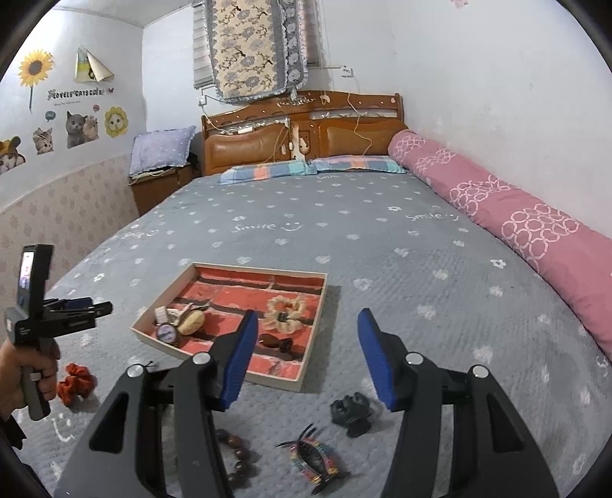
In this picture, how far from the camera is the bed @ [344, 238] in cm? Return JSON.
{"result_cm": 65.6}
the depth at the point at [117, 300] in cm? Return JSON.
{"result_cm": 44.9}
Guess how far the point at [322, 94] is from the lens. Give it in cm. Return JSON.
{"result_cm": 166.9}
